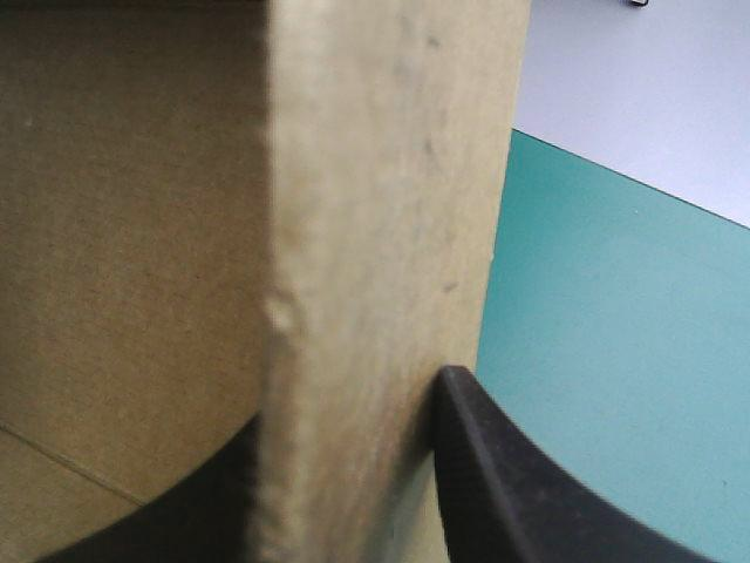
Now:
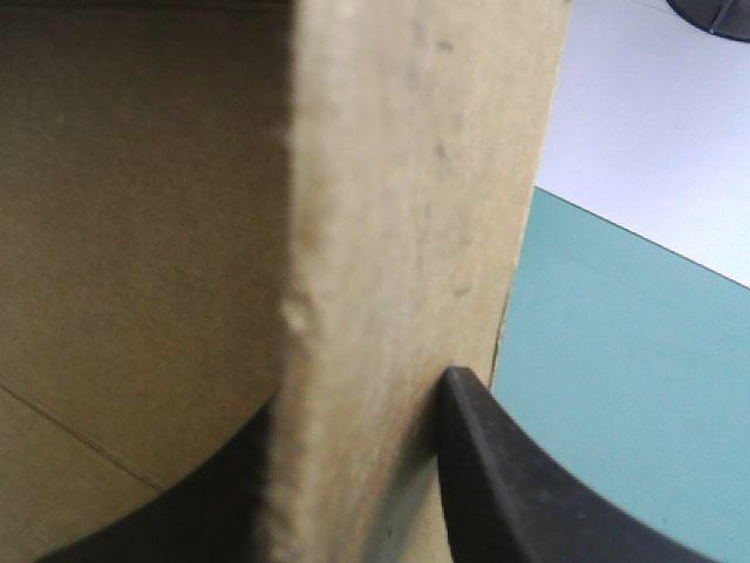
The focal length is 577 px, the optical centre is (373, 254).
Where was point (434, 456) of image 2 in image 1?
moved
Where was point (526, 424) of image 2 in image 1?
[557, 382]
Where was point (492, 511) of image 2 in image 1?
on the gripper
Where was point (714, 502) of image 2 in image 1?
[740, 450]
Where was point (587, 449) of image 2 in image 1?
[615, 404]
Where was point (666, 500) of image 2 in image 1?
[692, 448]
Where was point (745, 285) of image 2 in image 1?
out of view
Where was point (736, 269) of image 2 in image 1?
out of view
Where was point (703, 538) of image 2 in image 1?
[729, 483]
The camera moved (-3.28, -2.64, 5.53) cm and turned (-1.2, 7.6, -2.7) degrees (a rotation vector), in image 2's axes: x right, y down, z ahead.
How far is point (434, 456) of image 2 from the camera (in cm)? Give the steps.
In image 1: it moved, so can't triangulate
Estimated depth ≈ 12.2 cm
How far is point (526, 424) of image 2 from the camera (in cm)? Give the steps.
In image 1: (557, 382)
Lens distortion: small
With the camera's turn undone = (557, 382) rotated by (1.2, -7.6, 2.7) degrees = (469, 372)
Disparity in x = 469 - 526 = -57 px
Pixels from centre = 469 - 373 = 96 px
Depth = (focal length · move right - pixels from centre · move ahead) / disparity = (577 · (-3.28) - 96 · 5.53) / (-57) = (-1892.56 - 530.88) / (-57) = -2423.44 / (-57) = 42.5 cm
